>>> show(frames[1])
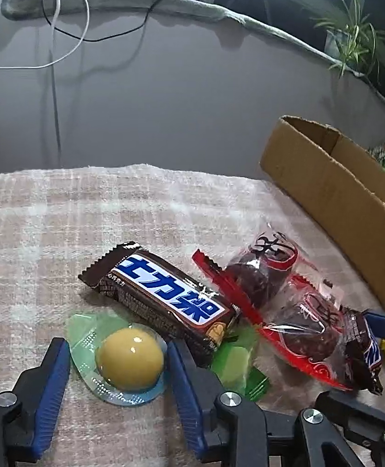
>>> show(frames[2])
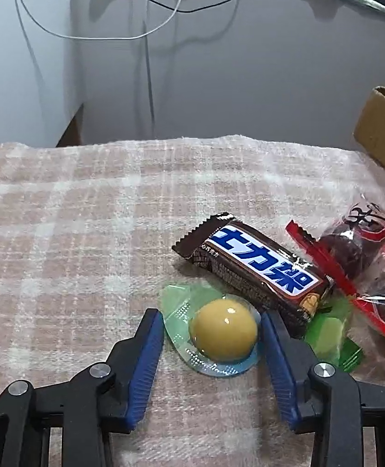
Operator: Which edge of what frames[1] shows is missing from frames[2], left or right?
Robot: Right.
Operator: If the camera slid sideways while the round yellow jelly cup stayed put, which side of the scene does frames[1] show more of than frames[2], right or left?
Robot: Right.
